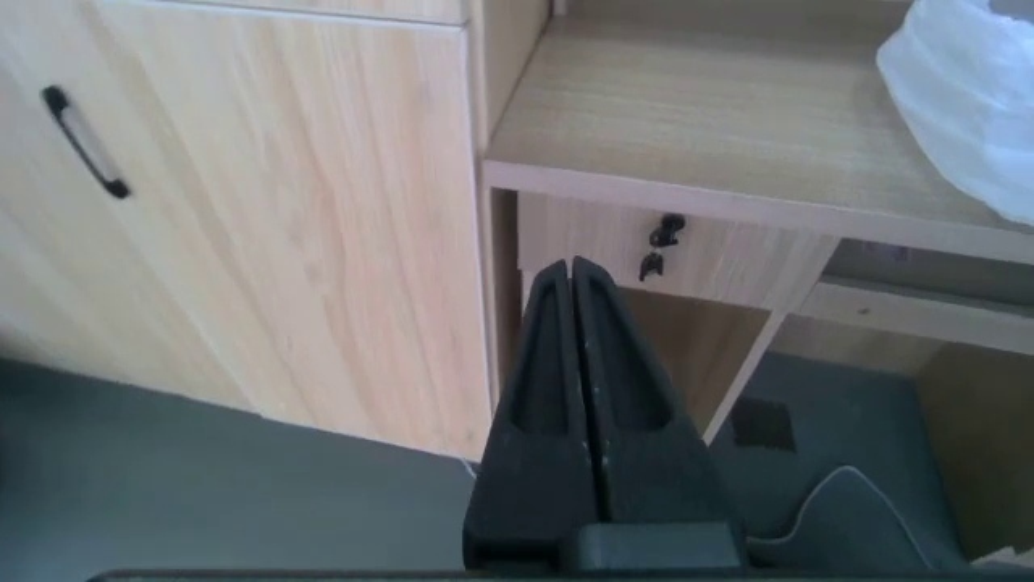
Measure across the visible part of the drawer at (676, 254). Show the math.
Physical size ≈ 29.9 cm
Opposite edges: (519, 232), (818, 275)
Apparent size = √((818 - 519)² + (275 - 232)²) = 302 px
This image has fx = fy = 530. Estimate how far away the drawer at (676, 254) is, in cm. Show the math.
Depth = focal length × physical size / apparent size = 530 × 29.9 / 302 = 52.5 cm
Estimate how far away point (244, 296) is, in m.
0.70
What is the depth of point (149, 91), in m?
0.49
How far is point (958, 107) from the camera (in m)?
0.42
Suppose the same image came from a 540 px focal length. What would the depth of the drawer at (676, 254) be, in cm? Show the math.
Depth = focal length × physical size / apparent size = 540 × 29.9 / 302 = 53.5 cm
